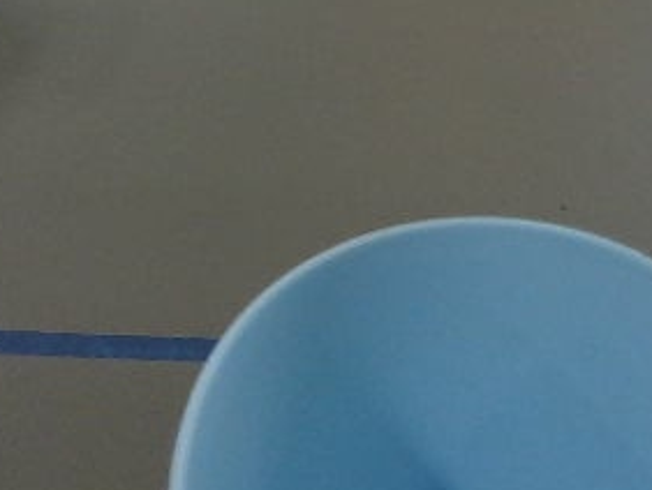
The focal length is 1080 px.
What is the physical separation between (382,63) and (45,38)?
14.8cm

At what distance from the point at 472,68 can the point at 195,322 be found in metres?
0.20

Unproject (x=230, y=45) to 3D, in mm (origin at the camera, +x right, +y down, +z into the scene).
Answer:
(-42, -88, 472)

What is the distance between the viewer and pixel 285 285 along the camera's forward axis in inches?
6.55

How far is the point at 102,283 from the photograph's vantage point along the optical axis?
1.086ft

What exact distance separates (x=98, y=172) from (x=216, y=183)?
0.04 metres

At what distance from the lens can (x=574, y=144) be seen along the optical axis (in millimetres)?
407

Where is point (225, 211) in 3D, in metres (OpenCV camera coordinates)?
(-0.033, -0.011, 0.364)

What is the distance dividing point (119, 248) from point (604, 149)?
185 millimetres

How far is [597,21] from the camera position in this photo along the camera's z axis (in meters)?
0.51

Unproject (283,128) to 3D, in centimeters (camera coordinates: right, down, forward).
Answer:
(-1.6, -4.5, 41.2)

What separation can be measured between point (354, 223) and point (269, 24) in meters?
0.17

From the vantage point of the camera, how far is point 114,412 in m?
0.29

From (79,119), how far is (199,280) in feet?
0.38

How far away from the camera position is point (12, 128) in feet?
1.34

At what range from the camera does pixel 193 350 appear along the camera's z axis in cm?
30.7

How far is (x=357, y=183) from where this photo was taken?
14.97 inches

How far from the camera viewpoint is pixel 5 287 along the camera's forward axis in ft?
1.08
